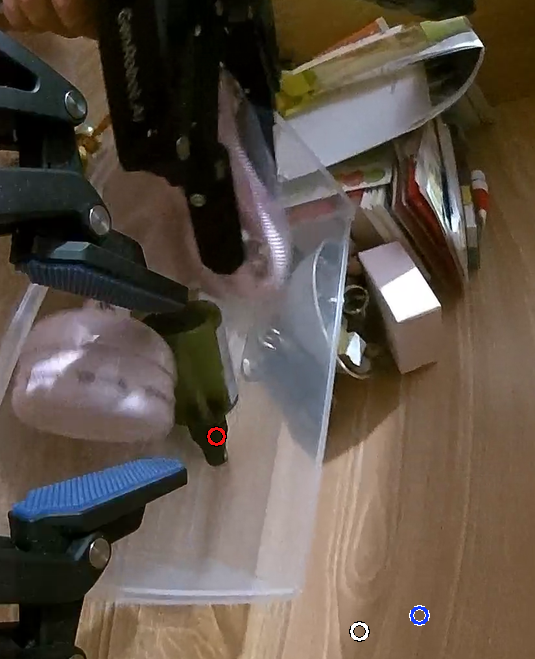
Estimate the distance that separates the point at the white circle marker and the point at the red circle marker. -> 7.1 in
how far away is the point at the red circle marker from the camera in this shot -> 8.1 in
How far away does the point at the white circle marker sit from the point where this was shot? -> 8.6 in
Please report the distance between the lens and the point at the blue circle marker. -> 8.0 in
